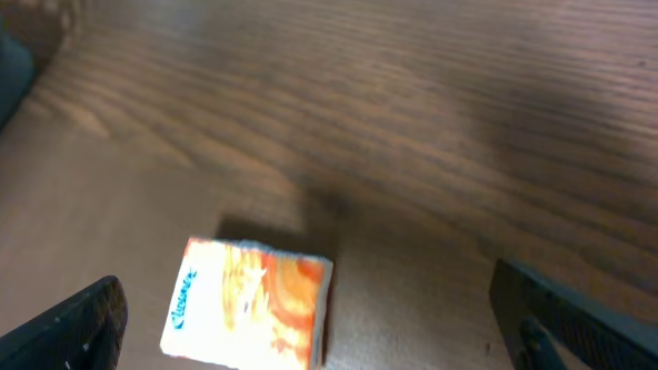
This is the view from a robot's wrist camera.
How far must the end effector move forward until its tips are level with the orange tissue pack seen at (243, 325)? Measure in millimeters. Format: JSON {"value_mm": 43}
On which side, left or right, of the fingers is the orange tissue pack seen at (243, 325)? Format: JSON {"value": "left"}
